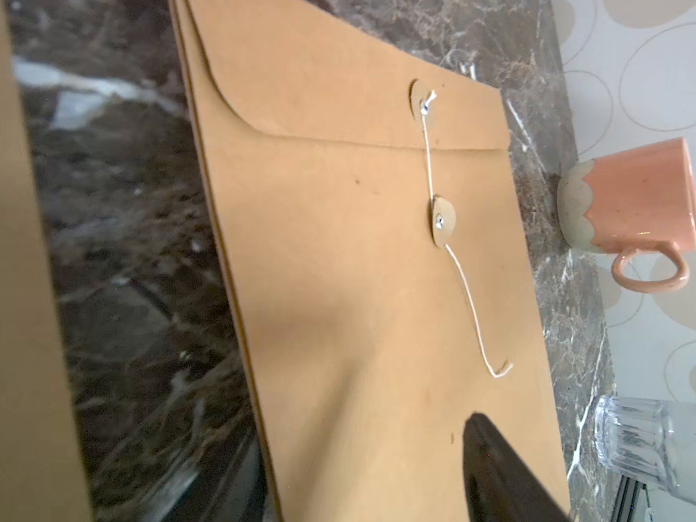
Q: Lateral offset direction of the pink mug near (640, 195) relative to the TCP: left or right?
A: right
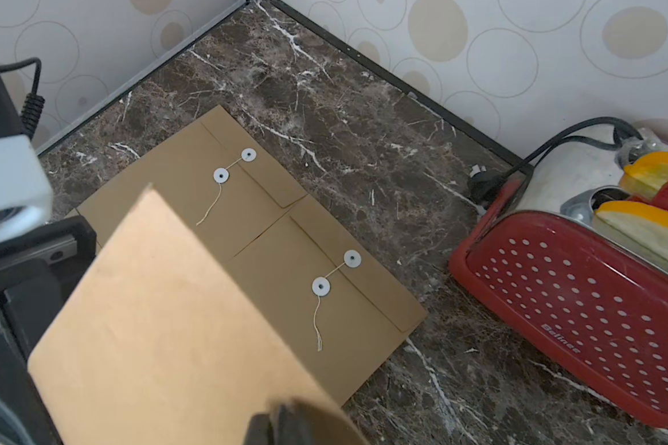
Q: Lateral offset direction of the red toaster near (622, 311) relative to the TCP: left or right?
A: right
